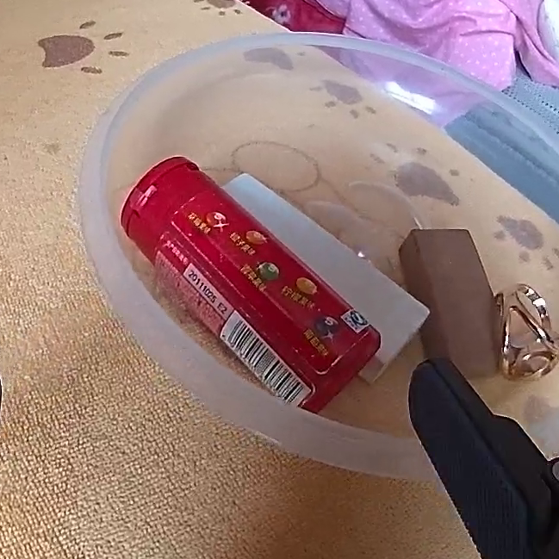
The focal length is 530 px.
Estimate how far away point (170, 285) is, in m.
0.173
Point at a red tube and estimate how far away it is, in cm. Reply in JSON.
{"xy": [244, 283], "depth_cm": 15.1}
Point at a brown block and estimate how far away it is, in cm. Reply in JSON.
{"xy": [452, 304], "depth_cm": 16.8}
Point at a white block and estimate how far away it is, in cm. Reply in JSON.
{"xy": [323, 250], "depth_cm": 18.3}
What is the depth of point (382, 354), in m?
0.154
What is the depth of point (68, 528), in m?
0.124
